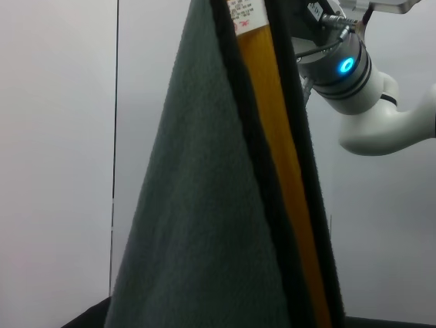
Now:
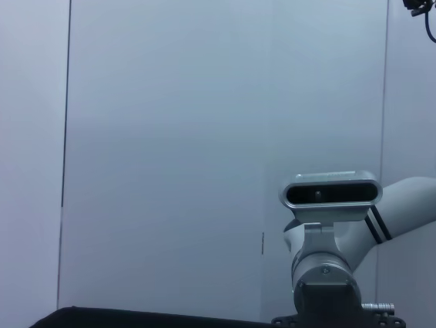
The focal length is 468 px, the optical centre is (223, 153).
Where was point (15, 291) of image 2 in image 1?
[68, 273]
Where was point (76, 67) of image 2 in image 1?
[129, 34]
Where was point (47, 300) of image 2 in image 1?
[101, 284]
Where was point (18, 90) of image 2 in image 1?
[69, 56]
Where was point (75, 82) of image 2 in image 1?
[128, 50]
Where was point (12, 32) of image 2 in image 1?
out of view
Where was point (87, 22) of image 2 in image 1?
out of view
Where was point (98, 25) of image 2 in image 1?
out of view
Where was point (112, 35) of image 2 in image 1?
out of view
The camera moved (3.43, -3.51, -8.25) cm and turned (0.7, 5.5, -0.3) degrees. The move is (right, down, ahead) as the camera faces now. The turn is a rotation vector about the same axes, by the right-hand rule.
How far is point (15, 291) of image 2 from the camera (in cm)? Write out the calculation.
Same point in image 1: (68, 273)
Lens distortion: small
With the camera's turn undone = (68, 273) rotated by (-0.7, -5.5, 0.3) degrees = (15, 283)
Parallax in y = 283 - 291 = -8 px, too small to triangulate
Depth: about 76.2 cm
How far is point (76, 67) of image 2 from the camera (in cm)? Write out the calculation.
Same point in image 1: (129, 34)
Lens distortion: small
With the camera's turn undone = (129, 34) rotated by (-0.7, -5.5, 0.3) degrees = (82, 37)
Parallax in y = 37 - 67 = -30 px
Pixels from centre = 37 - 153 = -116 px
Depth = (focal length * move down - pixels from centre * move ahead) / parallax = (468 * (-3.51) - (-116) * (-8.25)) / (-30) = (-1642.68 - 957) / (-30) = -2599.68 / (-30) = 86.7 cm
